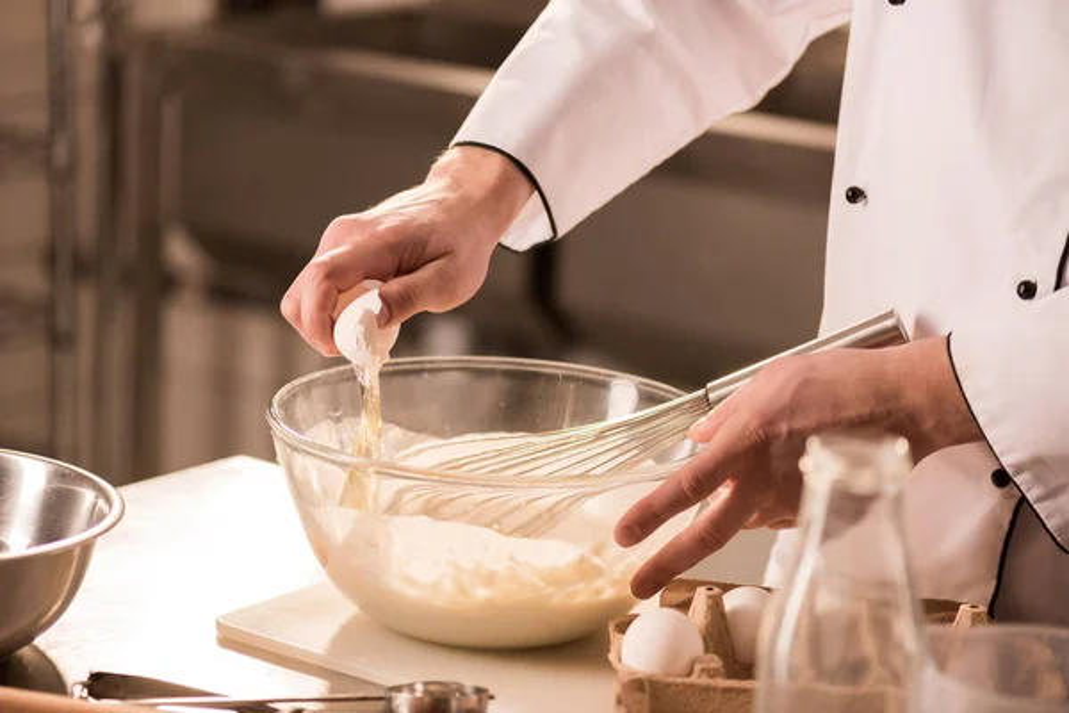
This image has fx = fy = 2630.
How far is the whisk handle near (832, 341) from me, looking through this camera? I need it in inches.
59.7in

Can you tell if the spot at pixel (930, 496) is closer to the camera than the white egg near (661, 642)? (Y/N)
N

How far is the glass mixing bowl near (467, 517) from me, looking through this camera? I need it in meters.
1.439m

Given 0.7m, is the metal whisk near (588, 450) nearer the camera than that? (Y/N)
N

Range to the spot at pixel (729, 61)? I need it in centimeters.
188.0cm

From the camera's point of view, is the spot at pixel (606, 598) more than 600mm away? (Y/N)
Y

